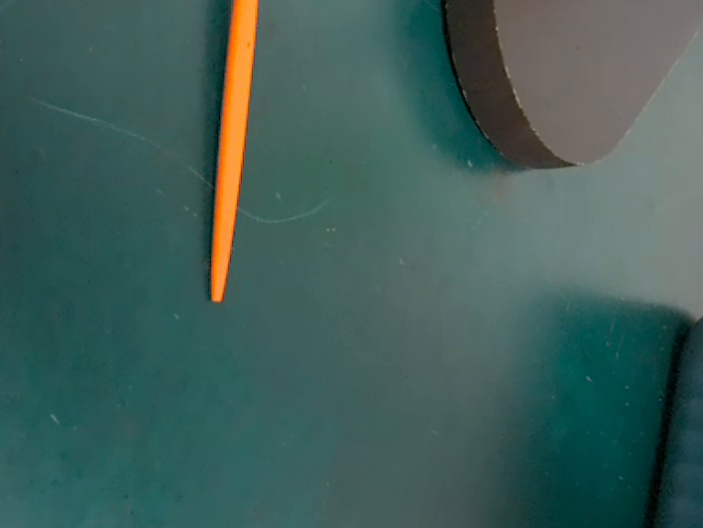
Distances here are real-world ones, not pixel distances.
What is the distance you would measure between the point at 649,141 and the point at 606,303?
88 millimetres

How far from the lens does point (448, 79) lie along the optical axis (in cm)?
27.7

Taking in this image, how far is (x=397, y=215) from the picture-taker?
0.253 meters

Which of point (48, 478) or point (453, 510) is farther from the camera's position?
point (453, 510)

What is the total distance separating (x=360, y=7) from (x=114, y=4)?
0.323 feet

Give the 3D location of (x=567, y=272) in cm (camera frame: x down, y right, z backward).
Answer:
(0.2, 8.5, -34.1)

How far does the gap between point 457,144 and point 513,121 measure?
0.77 inches

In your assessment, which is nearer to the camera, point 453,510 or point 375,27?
point 375,27

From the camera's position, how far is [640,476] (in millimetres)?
390

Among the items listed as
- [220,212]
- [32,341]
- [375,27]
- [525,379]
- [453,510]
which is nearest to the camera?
[32,341]

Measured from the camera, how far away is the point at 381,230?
24.6 cm

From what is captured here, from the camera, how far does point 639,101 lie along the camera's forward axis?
342 mm

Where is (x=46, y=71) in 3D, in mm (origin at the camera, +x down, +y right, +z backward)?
(-45, -73, -150)

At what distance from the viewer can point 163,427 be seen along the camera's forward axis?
177mm

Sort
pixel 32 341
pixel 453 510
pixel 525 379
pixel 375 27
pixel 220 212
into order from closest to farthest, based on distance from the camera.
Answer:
pixel 32 341, pixel 220 212, pixel 375 27, pixel 453 510, pixel 525 379

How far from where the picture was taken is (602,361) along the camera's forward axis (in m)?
0.364

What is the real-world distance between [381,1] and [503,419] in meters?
0.158

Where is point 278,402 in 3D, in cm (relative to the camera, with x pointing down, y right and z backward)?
(3.9, -2.3, -20.9)

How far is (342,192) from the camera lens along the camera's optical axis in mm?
232

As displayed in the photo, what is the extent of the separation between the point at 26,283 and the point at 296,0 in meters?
0.124

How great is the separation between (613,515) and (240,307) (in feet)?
0.783

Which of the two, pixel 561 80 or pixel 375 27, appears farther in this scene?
pixel 561 80

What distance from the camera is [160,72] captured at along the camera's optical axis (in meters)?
0.176
